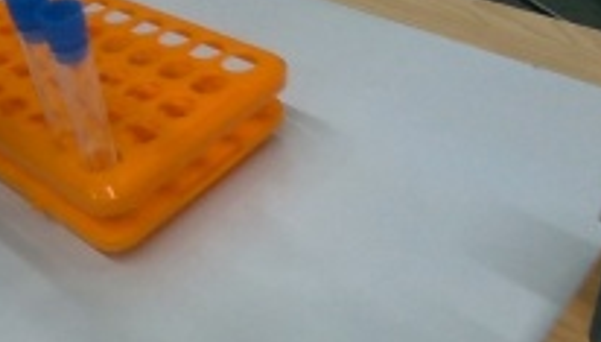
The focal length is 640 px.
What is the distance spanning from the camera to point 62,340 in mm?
245

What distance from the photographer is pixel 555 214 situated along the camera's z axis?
299 millimetres

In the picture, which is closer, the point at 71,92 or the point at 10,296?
the point at 71,92

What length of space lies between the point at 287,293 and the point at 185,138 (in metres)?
0.078

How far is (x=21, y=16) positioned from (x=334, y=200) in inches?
6.34

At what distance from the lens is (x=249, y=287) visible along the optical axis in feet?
0.875

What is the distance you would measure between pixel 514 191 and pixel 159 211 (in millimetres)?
165

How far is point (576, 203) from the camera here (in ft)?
1.000

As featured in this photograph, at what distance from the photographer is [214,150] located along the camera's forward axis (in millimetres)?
302

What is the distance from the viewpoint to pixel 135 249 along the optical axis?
282 mm

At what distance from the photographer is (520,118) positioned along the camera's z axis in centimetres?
35.2

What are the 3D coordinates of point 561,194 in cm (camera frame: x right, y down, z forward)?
(11.9, 1.1, 30.9)

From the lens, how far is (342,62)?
1.304 feet

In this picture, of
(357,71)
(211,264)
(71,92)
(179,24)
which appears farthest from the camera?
(357,71)

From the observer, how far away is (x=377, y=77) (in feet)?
1.259

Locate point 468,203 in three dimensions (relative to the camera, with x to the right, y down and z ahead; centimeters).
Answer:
(7.6, 1.5, 30.5)

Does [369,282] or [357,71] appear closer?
[369,282]

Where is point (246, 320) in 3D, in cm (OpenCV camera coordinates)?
(-2.2, 6.0, 25.5)

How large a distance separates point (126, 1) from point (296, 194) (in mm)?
155

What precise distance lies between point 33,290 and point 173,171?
82mm

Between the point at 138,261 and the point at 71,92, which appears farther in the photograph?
the point at 138,261

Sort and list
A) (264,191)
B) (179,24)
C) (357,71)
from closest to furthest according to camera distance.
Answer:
(264,191) < (179,24) < (357,71)

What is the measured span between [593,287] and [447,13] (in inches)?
11.01
